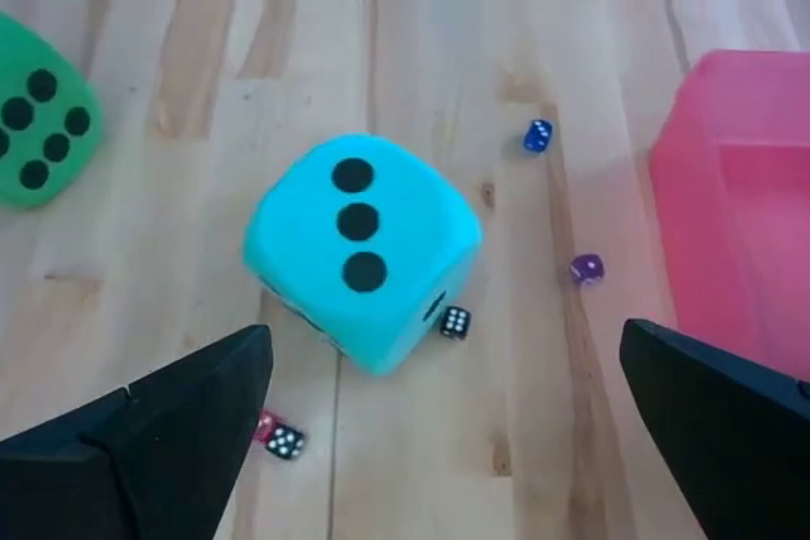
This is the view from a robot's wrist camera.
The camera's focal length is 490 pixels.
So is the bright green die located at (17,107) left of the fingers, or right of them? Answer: left
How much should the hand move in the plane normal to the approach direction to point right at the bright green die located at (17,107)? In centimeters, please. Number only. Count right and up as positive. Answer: -20.6, +4.6
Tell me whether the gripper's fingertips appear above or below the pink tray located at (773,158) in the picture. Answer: below
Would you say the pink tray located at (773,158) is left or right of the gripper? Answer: right
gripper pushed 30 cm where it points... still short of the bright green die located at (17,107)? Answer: no
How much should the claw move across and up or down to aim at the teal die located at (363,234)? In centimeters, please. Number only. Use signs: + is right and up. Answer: -3.0, +0.0
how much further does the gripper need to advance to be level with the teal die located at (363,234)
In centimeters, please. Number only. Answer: 8.9
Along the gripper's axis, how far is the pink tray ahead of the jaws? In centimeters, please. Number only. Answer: 21.2
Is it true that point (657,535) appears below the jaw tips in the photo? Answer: yes
